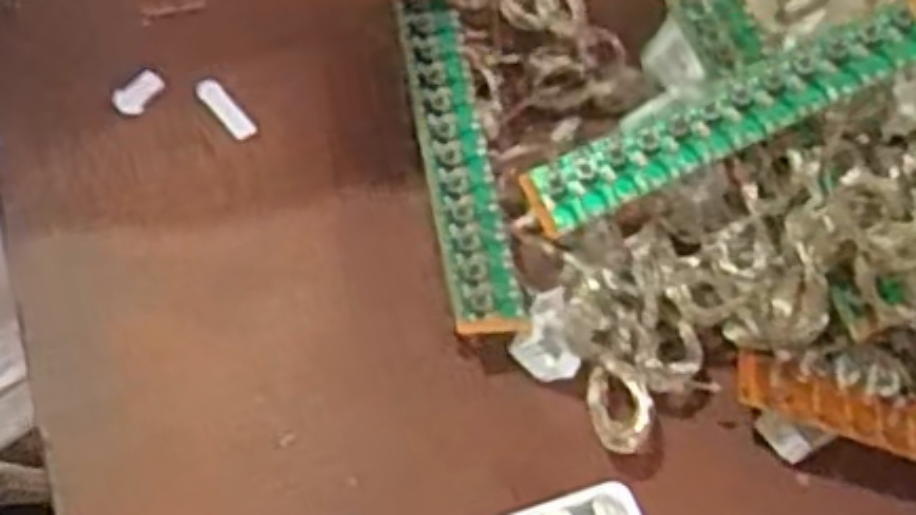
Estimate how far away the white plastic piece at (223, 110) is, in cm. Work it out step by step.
Opposite edges: (201, 81), (250, 138)
Real span ~ 2.4 cm
Span in pixels = sqrt((250 - 201)**2 + (138 - 81)**2) = 75 px
Focal length ~ 1200 px
Distance from the camera = focal length * real span / span in pixels = 1200 * 2.4 / 75 = 38.4 cm
